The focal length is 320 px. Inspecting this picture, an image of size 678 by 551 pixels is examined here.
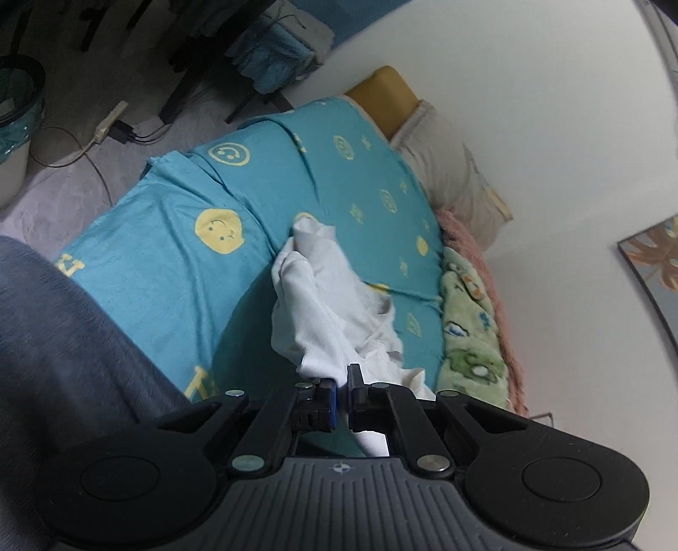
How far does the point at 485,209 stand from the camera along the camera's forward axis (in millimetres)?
1244

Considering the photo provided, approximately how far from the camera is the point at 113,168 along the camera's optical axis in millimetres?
626

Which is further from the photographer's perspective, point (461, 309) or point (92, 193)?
point (461, 309)

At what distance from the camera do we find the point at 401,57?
1036 millimetres

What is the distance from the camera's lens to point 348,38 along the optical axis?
3.293 ft

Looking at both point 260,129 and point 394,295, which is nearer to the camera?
point 260,129

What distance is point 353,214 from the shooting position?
2.219 ft

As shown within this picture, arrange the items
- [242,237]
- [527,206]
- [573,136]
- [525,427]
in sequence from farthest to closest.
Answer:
1. [527,206]
2. [573,136]
3. [242,237]
4. [525,427]

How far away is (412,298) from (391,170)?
0.455 metres

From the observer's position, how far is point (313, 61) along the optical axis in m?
0.884

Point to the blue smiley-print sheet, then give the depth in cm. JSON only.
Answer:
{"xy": [161, 254], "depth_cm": 30.7}

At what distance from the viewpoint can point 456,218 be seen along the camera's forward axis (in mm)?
1243

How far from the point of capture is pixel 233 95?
1067 millimetres

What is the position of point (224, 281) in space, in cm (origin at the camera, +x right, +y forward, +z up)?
(-14.1, 35.9, 1.8)

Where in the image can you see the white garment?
(313, 305)

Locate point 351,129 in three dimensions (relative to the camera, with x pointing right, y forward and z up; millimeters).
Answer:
(29, 860, 502)

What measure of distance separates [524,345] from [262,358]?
108.0 cm

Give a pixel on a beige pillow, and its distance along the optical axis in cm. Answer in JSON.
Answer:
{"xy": [449, 169], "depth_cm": 112.7}

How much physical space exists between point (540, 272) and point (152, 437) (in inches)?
61.19

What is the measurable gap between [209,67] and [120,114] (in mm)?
291
